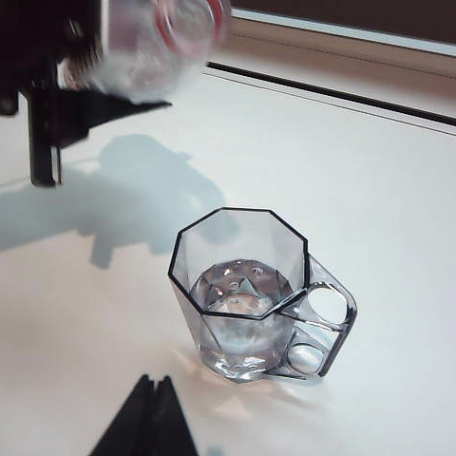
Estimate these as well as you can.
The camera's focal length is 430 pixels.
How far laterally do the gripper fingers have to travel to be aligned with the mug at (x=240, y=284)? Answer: right 1.4 inches
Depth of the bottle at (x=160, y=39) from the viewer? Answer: 7.6 inches
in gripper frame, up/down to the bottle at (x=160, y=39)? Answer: up 2.0 inches
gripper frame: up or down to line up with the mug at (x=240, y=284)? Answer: down
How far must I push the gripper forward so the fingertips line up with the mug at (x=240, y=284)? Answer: 7.3 inches
